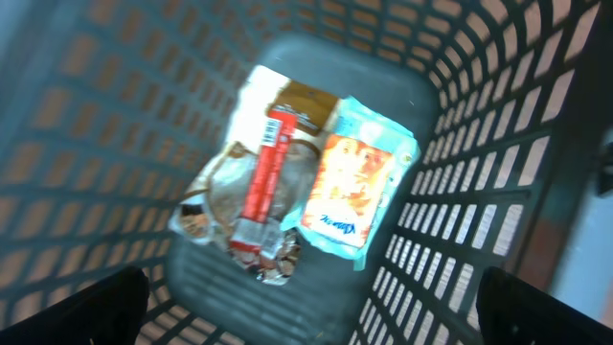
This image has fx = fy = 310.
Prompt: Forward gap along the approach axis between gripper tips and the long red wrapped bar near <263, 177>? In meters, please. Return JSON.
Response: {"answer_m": 0.234}

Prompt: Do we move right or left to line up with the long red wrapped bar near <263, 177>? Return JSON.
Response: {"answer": "left"}

